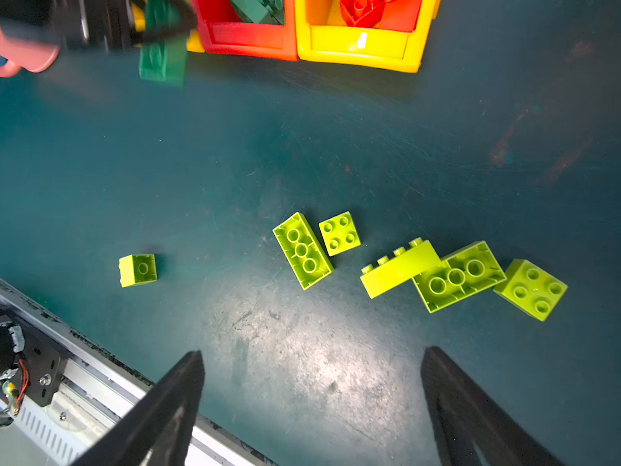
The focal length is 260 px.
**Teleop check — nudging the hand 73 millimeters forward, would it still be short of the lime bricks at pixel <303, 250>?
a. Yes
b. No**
a

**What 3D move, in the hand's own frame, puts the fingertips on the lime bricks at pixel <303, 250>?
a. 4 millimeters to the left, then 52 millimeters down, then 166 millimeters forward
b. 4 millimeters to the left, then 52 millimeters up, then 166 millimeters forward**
a

